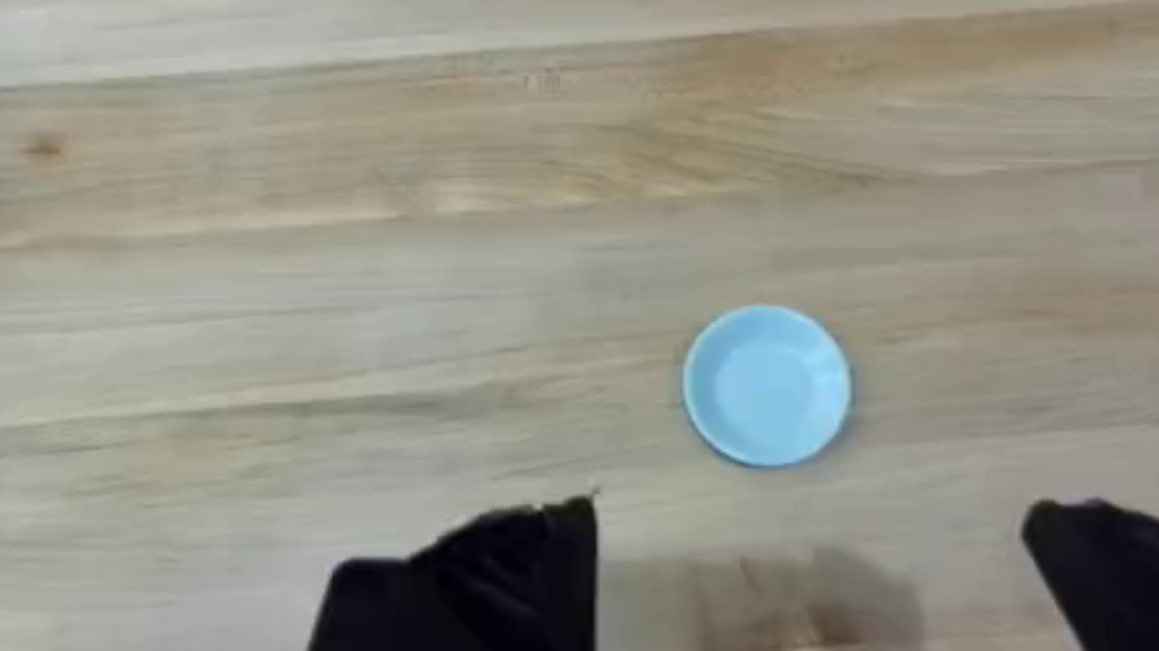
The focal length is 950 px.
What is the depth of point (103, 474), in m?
0.459
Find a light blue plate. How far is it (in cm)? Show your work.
Pixel: (765, 385)
Endpoints: (684, 386), (848, 386)
Size in the image = 848 − 684 = 164 px
True size ≈ 7.9 cm
Depth = focal length × true size / size in the image = 950 × 7.9 / 164 = 45.8 cm
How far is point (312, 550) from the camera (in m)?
0.450
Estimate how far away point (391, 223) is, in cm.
48.6
